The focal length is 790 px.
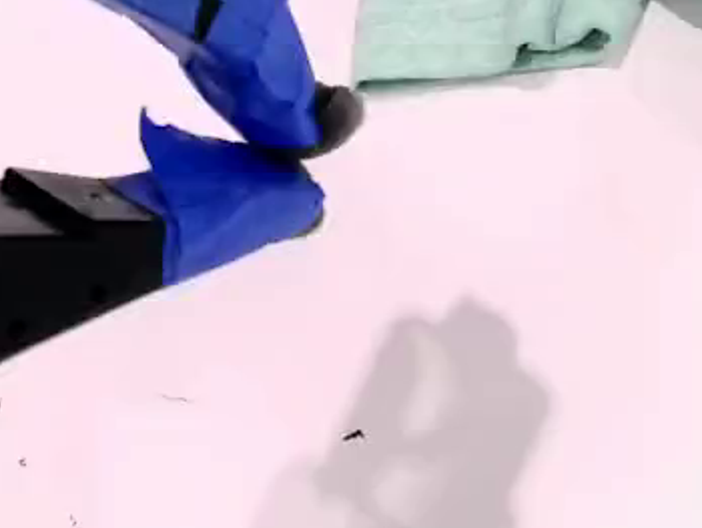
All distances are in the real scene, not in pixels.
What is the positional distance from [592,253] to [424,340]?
0.040 m

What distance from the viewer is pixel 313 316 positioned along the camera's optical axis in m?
0.190

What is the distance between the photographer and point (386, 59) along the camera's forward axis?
0.185 metres

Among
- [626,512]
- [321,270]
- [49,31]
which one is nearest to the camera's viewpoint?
[626,512]

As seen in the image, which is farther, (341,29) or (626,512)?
(341,29)

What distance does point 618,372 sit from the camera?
0.475ft

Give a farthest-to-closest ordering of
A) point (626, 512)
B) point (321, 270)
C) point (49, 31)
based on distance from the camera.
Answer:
1. point (49, 31)
2. point (321, 270)
3. point (626, 512)

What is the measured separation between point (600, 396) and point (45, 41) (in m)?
0.219

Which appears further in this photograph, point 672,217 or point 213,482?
point 213,482

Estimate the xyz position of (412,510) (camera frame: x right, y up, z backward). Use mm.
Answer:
(13, -51, -164)

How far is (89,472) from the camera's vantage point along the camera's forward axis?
8.95 inches

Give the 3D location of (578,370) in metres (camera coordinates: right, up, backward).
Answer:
(0.043, -0.020, -0.149)

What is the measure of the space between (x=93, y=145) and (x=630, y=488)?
181 mm

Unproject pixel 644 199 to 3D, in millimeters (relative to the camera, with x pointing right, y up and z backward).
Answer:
(55, 12, -148)

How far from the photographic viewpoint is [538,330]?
15.6cm

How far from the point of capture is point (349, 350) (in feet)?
0.596

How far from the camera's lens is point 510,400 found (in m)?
0.156

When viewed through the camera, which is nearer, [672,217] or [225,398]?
[672,217]

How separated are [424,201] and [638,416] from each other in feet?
0.214

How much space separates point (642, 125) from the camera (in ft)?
0.496

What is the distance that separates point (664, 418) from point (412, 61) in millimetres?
94

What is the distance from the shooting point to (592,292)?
15.1 centimetres
